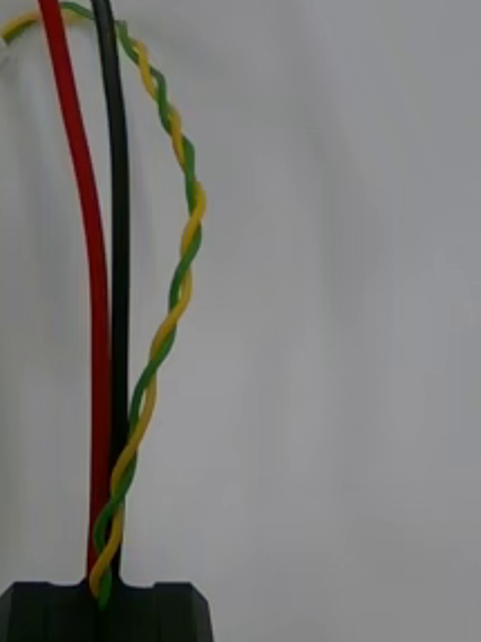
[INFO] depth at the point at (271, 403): 14.4 cm
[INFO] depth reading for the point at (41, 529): 14.8 cm
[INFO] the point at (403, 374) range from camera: 14.5 cm
